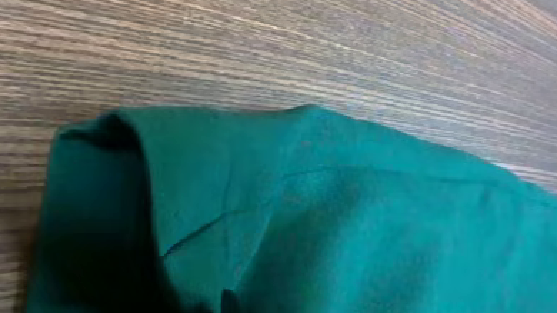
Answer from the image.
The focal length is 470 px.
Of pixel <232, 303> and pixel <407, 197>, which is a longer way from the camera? pixel <407, 197>
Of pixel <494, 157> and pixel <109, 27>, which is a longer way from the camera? pixel <494, 157>
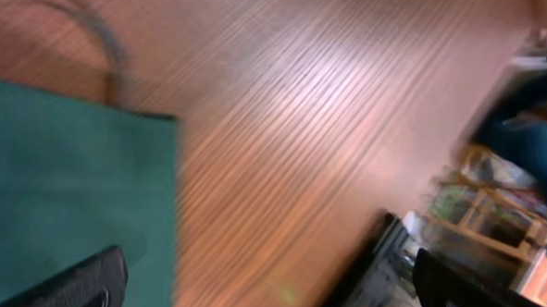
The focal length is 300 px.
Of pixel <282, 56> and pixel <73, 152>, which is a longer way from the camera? pixel <282, 56>
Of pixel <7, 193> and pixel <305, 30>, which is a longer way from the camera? pixel <305, 30>
